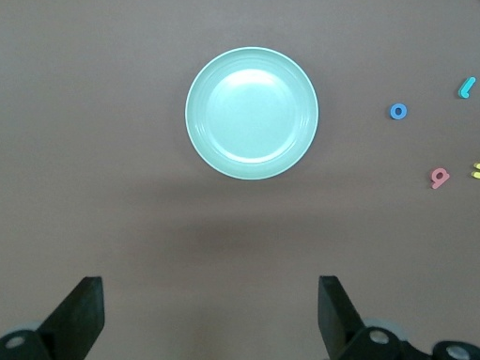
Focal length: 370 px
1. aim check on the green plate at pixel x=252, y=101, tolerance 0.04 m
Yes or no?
no
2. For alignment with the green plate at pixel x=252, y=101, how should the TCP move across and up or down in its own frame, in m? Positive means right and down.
(0.036, -0.095)
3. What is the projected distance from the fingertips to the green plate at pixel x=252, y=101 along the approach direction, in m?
0.407
